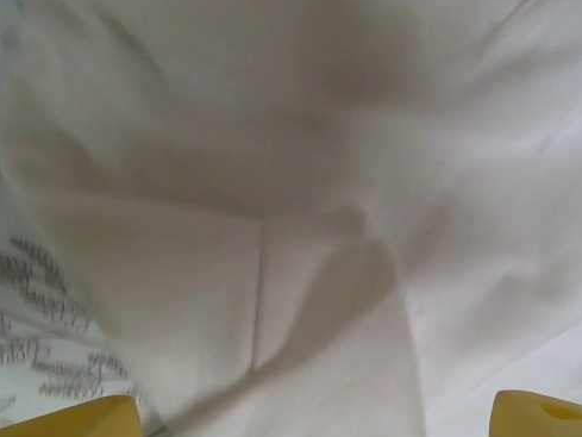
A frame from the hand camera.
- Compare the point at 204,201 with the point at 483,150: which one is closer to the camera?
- the point at 204,201
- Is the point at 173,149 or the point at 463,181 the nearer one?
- the point at 173,149
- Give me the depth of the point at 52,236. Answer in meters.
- 0.119 m
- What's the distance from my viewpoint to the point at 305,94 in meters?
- 0.134 m
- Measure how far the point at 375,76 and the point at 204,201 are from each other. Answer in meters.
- 0.063 m
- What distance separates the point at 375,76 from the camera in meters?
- 0.139 m
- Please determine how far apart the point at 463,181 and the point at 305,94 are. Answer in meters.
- 0.059 m
